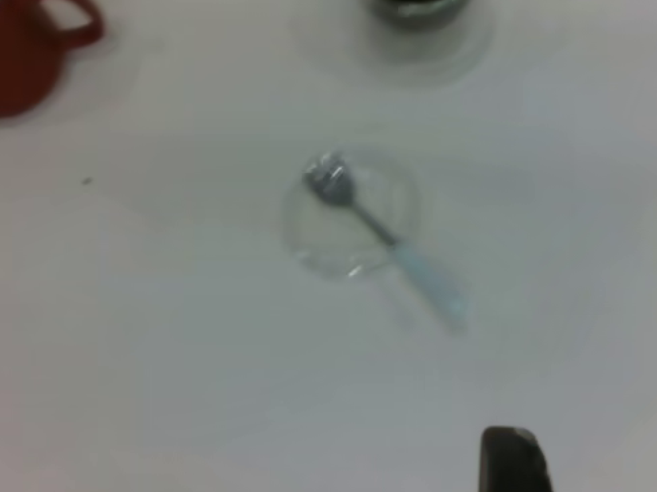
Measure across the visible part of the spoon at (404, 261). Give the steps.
True span ≈ 14.2 cm
Opposite edges: (315, 161), (460, 324)
Apparent span = √((460 - 315)² + (324 - 161)²) = 218 px
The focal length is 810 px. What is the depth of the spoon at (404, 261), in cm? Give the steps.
Depth = focal length × true span / apparent span = 810 × 14.2 / 218 = 52.8 cm
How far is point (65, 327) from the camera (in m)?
0.508
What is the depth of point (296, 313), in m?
0.500
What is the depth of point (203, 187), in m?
0.532
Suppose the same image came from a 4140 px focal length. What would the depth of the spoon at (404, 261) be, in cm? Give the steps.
Depth = focal length × true span / apparent span = 4140 × 14.2 / 218 = 269.7 cm
